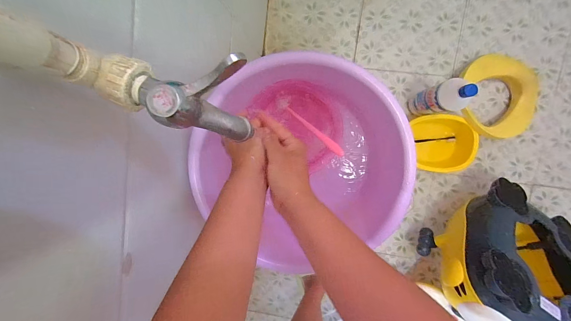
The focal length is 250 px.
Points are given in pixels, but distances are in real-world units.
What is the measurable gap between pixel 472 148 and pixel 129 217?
876 millimetres

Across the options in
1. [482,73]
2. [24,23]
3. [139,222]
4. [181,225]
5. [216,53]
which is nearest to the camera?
[24,23]

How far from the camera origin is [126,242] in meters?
0.31

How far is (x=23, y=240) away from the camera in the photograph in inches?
7.38

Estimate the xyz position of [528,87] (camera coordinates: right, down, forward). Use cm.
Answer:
(71.1, -21.4, 74.6)

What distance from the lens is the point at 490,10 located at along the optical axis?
77.7 cm

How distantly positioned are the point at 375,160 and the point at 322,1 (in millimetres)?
605

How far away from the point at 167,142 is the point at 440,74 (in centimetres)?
82.7

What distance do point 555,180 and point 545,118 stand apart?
0.20m

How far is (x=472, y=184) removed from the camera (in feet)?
2.72

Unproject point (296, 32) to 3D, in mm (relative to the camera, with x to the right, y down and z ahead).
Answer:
(36, -418, 835)

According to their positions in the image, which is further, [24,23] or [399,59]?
[399,59]

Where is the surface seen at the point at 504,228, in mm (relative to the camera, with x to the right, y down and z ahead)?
(524, 162, 610)

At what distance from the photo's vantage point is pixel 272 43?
2.756ft

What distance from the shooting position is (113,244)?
0.28m

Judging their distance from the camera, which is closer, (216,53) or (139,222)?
(139,222)

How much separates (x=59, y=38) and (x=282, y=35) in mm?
767

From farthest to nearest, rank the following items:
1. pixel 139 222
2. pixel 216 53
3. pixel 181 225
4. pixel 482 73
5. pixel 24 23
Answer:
1. pixel 482 73
2. pixel 216 53
3. pixel 181 225
4. pixel 139 222
5. pixel 24 23

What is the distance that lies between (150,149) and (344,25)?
29.22 inches

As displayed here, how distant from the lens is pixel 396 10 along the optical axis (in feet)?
2.63

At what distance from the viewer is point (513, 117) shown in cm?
77.6

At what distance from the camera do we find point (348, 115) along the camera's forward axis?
503 millimetres

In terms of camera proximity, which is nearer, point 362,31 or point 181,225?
point 181,225
